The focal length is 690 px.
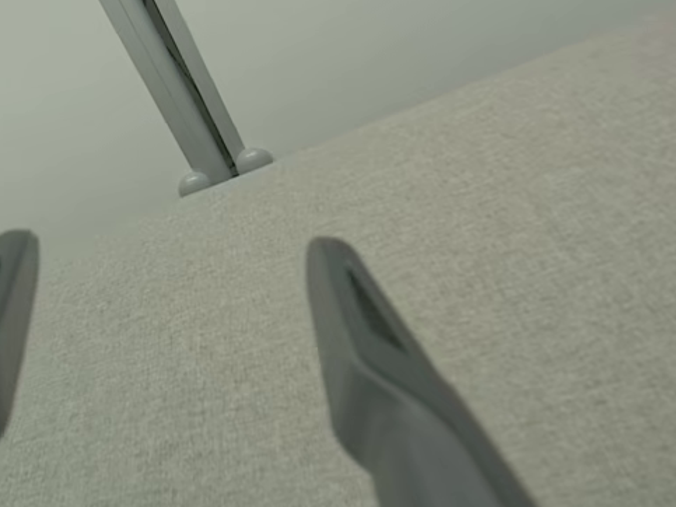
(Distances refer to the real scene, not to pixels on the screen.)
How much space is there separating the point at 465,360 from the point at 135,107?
0.533 m

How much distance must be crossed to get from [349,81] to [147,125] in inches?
8.37

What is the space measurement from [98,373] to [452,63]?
51.7 centimetres

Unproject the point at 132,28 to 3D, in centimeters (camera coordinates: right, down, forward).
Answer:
(-19.9, -22.2, 64.0)

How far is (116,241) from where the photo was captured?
426mm

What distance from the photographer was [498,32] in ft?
2.274

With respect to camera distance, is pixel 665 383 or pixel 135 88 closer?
pixel 665 383

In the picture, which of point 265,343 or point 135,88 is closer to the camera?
point 265,343

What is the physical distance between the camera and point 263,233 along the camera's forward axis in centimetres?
36.4

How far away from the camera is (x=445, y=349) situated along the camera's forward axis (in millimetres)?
261

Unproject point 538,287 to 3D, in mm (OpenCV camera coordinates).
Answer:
(71, 12, 273)

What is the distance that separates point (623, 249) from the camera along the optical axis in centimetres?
27.6

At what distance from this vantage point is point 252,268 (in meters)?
0.338

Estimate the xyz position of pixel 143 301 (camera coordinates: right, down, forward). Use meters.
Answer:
(-0.100, 0.025, 0.346)

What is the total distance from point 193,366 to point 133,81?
46.3 centimetres

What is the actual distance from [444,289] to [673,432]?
3.67 inches

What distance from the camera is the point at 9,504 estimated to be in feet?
0.853

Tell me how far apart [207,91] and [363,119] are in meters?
0.164

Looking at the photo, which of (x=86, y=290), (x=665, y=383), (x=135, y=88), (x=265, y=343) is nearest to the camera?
(x=665, y=383)

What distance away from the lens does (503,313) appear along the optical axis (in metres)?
0.267

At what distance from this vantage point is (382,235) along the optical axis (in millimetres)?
325

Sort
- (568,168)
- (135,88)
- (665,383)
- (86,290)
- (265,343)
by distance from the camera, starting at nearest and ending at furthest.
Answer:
(665,383) < (265,343) < (568,168) < (86,290) < (135,88)

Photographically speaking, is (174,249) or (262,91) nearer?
(174,249)
